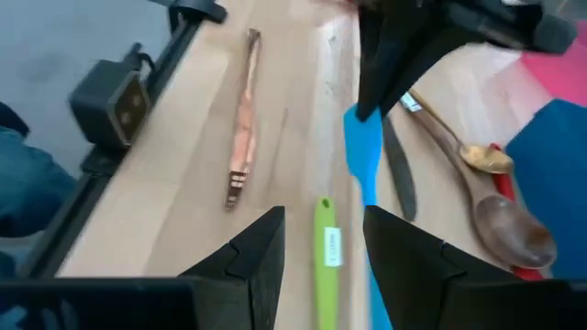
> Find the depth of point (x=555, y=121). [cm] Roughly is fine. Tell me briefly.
Its depth is about 29 centimetres.
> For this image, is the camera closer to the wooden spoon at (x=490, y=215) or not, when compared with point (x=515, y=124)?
Yes.
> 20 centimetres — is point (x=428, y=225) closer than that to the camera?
No.
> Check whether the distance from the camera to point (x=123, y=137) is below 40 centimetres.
Yes.
